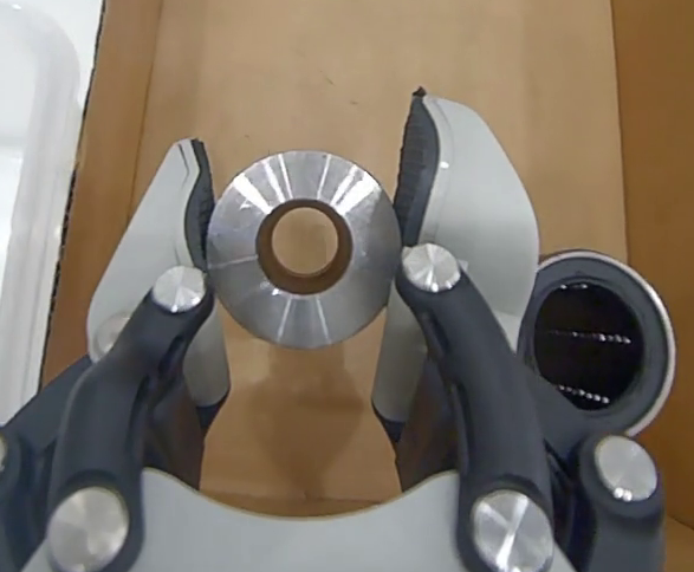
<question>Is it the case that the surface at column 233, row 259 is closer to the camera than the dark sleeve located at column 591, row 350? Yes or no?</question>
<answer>yes</answer>
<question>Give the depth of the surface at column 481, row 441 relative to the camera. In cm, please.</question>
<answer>approx. 7.3 centimeters</answer>
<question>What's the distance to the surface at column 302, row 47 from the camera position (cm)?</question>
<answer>approx. 21.9 centimeters</answer>
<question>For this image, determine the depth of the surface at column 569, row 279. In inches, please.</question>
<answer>approx. 6.5 inches</answer>
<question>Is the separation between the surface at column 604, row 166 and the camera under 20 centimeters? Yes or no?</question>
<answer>no</answer>
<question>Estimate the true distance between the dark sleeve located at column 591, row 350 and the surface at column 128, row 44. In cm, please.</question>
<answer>approx. 17.6 centimeters</answer>
